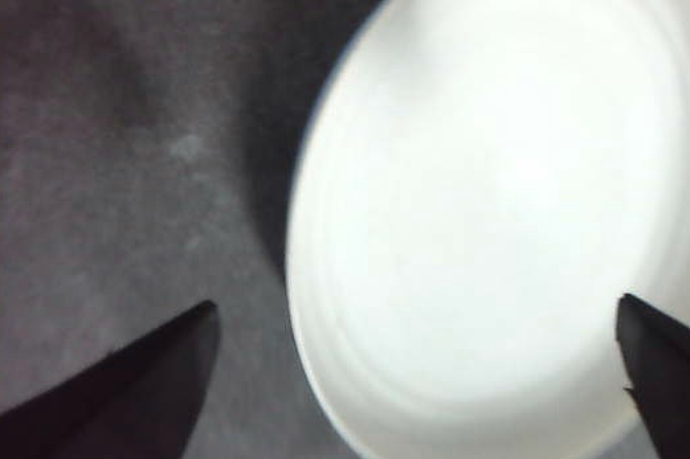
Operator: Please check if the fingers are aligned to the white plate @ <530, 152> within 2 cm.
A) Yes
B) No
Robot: B
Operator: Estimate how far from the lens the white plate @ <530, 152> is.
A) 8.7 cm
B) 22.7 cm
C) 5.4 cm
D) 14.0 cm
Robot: B
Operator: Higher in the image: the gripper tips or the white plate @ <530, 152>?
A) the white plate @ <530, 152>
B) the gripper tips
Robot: A
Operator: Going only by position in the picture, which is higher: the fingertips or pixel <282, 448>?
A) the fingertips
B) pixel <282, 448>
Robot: A
